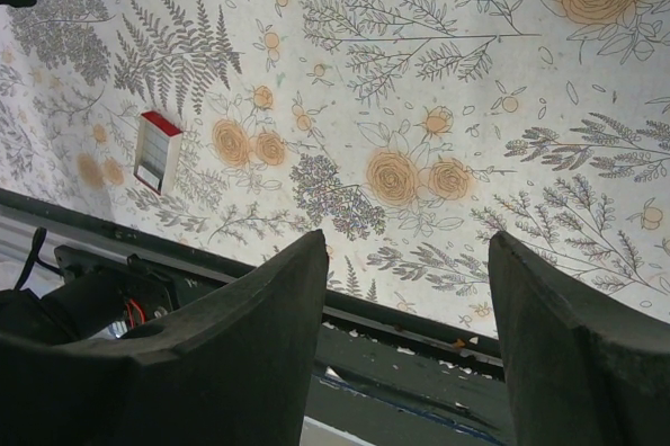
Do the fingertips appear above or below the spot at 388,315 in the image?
above
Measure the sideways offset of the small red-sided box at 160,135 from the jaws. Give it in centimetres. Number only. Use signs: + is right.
-21.1
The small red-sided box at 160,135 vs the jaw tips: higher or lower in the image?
higher
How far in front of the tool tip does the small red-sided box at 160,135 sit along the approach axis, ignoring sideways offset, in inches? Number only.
8.3
